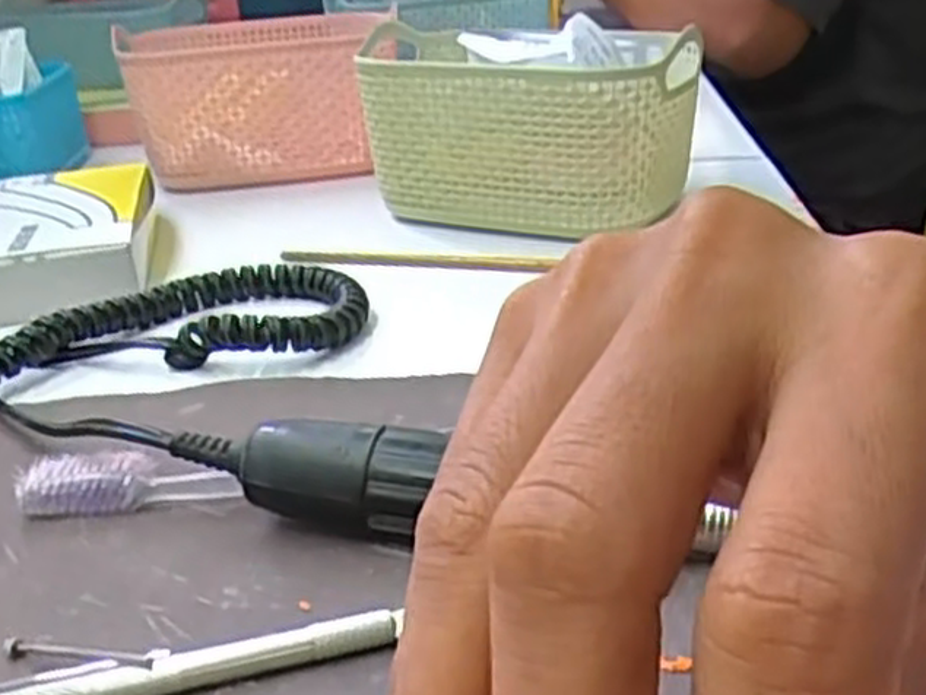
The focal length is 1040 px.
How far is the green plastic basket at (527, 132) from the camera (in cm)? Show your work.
Edge pixels: (364, 125), (693, 134)
Real size: about 17.0 cm
Apparent size = sqrt((693 - 364)^2 + (134 - 125)^2) = 329 px
Depth = focal length * real size / apparent size = 1040 * 17.0 / 329 = 53.7 cm
